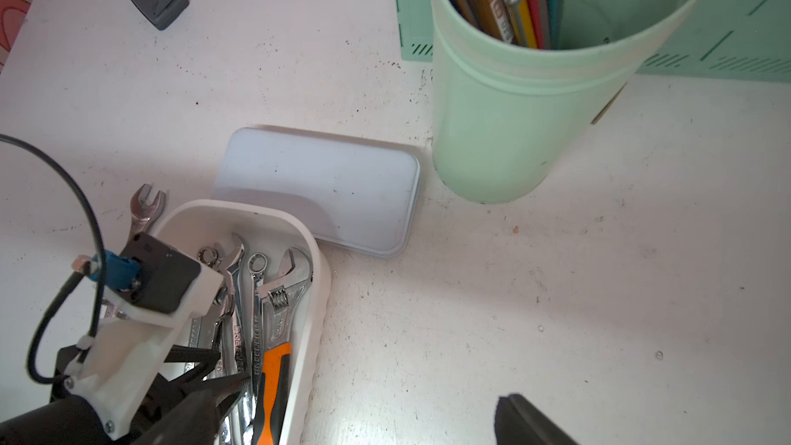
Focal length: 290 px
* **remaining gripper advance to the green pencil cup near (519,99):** 3.7 in
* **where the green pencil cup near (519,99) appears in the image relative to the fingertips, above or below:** Above
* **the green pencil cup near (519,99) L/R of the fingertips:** Right
